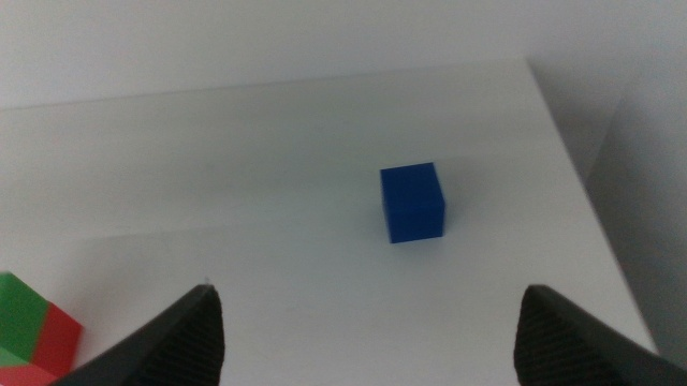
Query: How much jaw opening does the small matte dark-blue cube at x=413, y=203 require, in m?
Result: It's about 0.052 m across.
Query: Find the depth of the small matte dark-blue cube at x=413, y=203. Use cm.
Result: I'd estimate 41.2 cm.
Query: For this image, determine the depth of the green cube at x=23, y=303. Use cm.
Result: Somewhere near 35.1 cm.
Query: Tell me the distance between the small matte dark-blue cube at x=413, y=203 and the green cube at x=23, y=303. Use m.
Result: I'd say 0.305 m.
